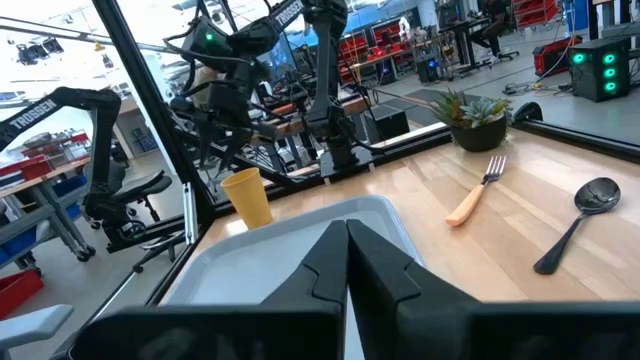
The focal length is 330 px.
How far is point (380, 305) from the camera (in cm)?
6.7
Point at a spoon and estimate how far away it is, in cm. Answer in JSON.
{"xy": [596, 198], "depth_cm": 37.9}
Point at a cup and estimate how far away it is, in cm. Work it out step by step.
Position in the image: (243, 186)
Edges: (233, 203), (265, 194)
Size in the image = √((265 - 233)² + (203 - 194)²) = 33 px
Real size ≈ 6.8 cm
Distance = focal length × real size / size in the image = 330 × 6.8 / 33 = 68.0 cm
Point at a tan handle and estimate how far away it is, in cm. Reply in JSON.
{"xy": [456, 218], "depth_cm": 44.4}
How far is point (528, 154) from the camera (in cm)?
56.5
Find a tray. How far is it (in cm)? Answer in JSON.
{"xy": [238, 270], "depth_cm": 53.4}
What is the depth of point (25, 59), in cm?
416.8
